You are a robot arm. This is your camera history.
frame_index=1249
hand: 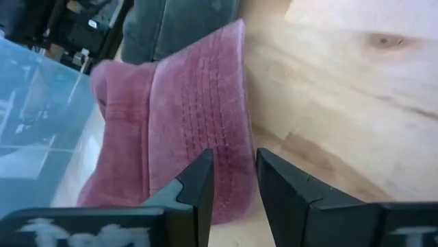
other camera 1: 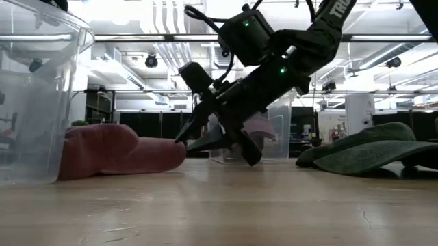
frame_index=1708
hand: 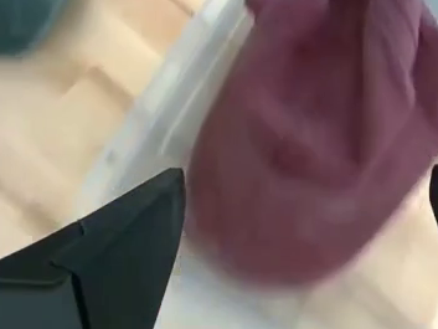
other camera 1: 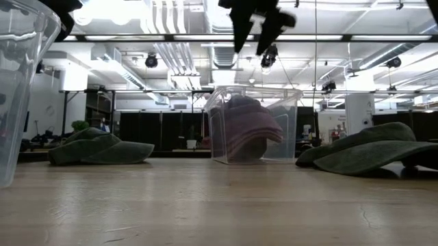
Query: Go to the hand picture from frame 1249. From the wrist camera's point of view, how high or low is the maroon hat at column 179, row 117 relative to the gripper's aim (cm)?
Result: up by 0.9
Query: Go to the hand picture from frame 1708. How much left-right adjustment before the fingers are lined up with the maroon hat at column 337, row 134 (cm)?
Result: right by 2.4
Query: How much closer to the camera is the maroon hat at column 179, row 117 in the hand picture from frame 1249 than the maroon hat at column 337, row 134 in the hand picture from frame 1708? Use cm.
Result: 10.3
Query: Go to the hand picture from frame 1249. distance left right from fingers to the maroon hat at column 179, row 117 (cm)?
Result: left by 3.6
